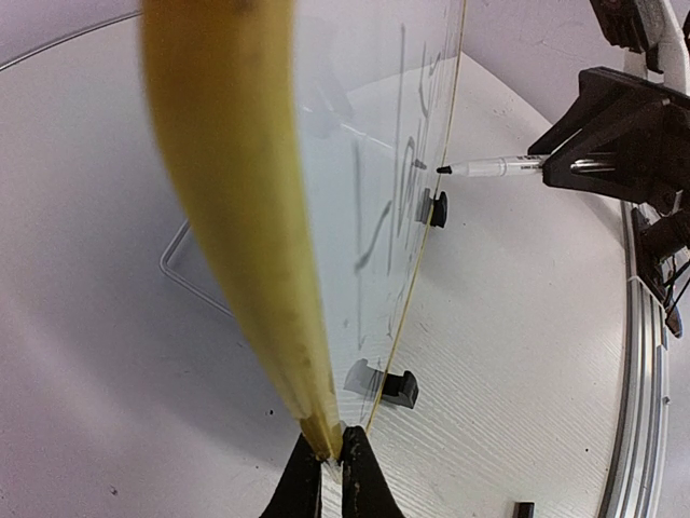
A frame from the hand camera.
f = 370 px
Measured along the approach axis, the fingertips are short of the brushed metal rail at column 639, row 367 by 0.163 meters.
To bring the tool in line with the brushed metal rail at column 639, row 367, nudge it right.
